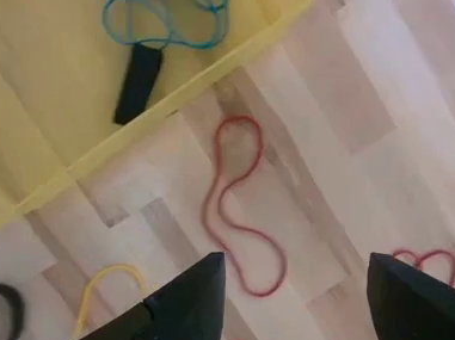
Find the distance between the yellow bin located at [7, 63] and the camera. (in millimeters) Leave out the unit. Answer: 260
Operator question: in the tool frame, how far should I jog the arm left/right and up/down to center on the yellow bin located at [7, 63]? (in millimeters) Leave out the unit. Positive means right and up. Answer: -186, 56
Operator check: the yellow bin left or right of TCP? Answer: left
